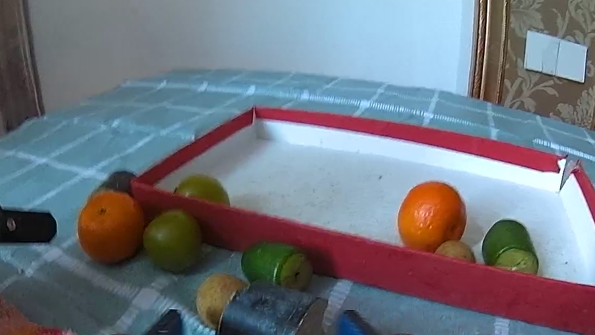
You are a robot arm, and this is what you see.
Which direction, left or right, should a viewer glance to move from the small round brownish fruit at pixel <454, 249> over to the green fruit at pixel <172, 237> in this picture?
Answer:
left
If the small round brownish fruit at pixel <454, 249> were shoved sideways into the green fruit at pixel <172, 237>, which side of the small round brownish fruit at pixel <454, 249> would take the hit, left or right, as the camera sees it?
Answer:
left
